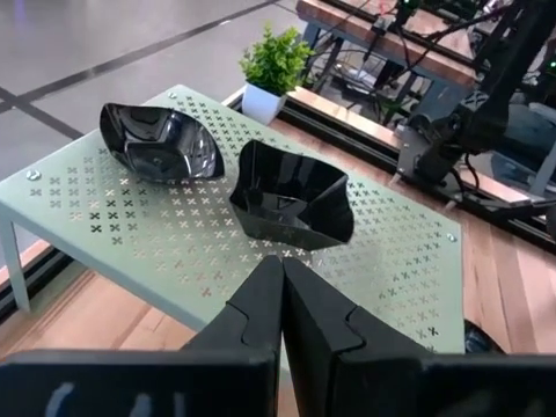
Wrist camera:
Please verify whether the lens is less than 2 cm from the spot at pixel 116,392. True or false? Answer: false
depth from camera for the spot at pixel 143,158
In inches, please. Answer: 10.2 in
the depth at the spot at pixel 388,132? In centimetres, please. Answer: 82.9 cm
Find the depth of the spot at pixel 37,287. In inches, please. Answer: 13.2 in
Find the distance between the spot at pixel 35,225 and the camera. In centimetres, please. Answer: 22.0 cm
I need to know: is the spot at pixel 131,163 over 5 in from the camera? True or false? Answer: true
